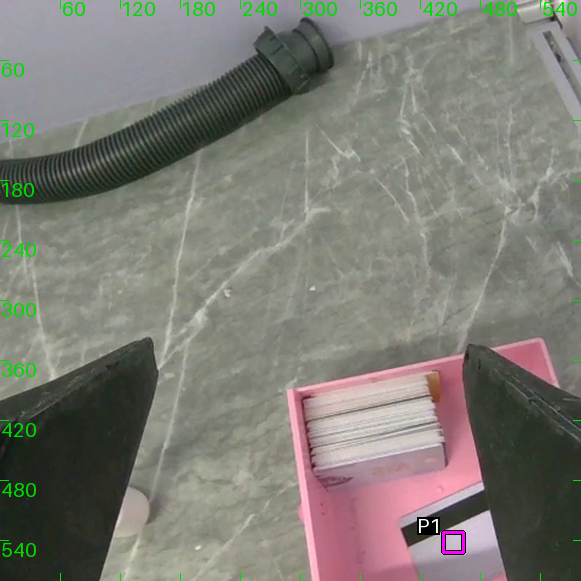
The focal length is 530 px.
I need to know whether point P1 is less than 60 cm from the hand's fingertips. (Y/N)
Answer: Y
